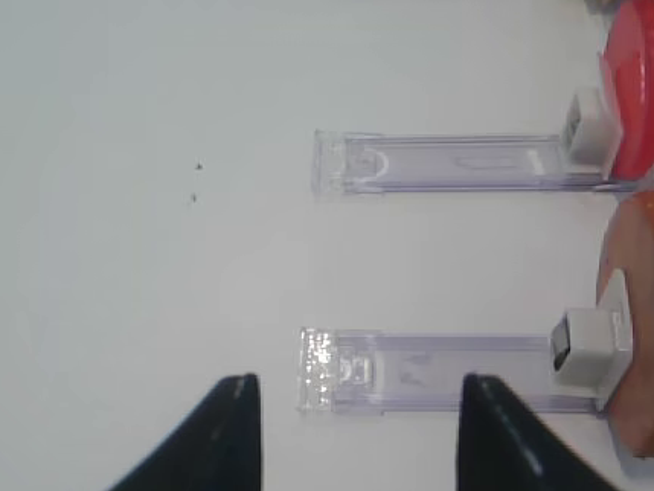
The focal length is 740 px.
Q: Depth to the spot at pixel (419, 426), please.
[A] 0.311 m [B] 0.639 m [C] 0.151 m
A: A
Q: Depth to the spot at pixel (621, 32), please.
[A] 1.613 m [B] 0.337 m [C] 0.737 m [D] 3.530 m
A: B
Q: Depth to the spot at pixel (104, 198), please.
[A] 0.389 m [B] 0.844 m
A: A
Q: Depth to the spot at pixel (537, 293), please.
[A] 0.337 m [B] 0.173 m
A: A
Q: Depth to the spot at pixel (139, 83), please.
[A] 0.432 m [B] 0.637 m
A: A
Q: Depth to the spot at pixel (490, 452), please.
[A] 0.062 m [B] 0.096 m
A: B
